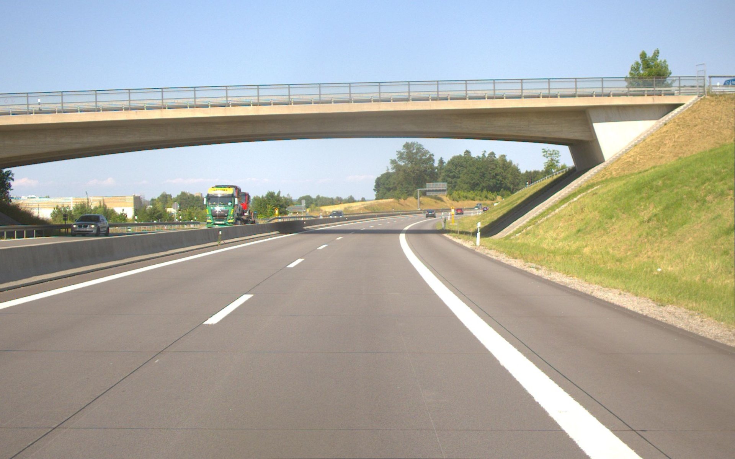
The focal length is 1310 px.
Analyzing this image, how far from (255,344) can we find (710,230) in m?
27.8

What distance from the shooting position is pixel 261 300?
21.6 metres

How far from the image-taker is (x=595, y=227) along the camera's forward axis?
5876 centimetres

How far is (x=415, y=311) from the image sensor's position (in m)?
19.7

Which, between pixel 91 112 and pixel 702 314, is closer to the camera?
pixel 702 314

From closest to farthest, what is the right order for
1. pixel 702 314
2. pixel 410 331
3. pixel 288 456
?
pixel 288 456
pixel 410 331
pixel 702 314

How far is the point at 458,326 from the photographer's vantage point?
17.3m

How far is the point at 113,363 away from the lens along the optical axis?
12.8 m

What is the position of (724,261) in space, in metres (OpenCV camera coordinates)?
(9.01, 0.91, 32.83)

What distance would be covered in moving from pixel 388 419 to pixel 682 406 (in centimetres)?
244

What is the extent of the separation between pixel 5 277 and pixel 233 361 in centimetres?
1218

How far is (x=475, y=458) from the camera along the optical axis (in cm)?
807

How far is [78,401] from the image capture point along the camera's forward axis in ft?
34.0

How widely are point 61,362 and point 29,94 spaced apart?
65741 millimetres

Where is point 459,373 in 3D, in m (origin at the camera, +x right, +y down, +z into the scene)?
(0.89, 1.38, 12.27)

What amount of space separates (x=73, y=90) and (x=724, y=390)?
69087mm

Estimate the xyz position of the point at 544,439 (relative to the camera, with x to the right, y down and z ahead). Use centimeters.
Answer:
(121, 144, 884)

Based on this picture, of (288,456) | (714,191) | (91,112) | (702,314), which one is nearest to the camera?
(288,456)

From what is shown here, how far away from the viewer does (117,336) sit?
610 inches

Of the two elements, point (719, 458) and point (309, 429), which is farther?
point (309, 429)

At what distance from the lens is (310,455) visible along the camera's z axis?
8191mm

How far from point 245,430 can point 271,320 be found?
8.86m

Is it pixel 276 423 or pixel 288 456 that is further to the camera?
pixel 276 423
